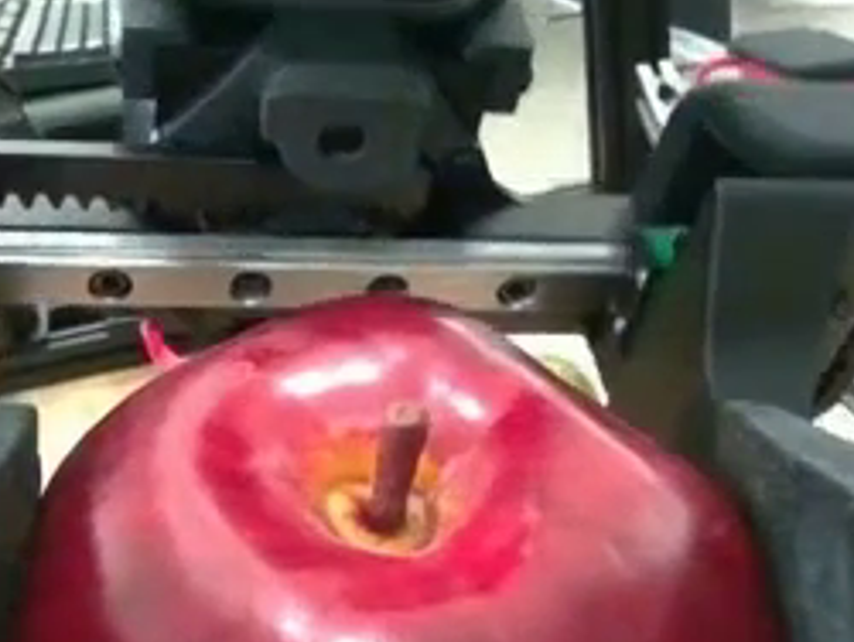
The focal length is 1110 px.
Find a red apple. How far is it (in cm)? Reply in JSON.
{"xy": [397, 636], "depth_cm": 7.8}
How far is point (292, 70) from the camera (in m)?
0.146
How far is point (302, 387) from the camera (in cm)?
10.1
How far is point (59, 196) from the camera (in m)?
0.152
